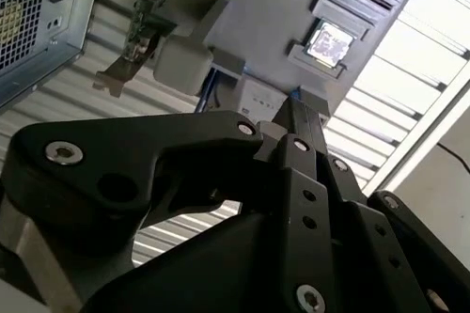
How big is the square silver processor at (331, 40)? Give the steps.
Physical size ≈ 3.5 cm
Endpoints: (319, 61), (339, 28)
Size in pixels = √((339 − 319)² + (61 − 28)²) = 39 px
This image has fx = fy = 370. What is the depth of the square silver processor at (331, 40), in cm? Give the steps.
Distance = focal length × physical size / size in pixels = 370 × 3.5 / 39 = 33.2 cm
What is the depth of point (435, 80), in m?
0.38
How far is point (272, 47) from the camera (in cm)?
35.4
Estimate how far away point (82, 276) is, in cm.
6.3
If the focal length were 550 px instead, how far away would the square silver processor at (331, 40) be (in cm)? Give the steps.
Distance = focal length × physical size / size in pixels = 550 × 3.5 / 39 = 49.4 cm
